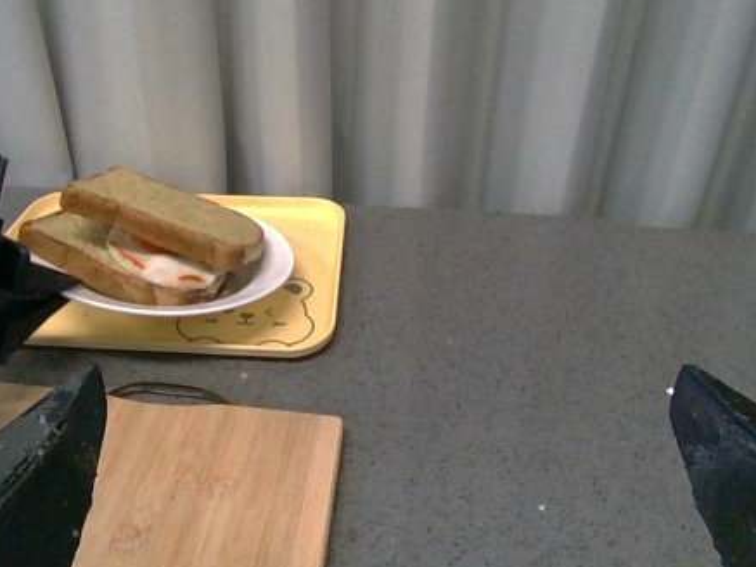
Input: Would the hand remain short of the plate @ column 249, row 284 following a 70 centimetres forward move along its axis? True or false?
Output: false
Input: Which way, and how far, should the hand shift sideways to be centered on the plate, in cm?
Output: left by 6.1
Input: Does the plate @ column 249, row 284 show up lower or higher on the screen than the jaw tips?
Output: higher
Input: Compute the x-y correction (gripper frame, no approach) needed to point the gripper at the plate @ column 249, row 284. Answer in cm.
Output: left by 6.1, then down by 23.6
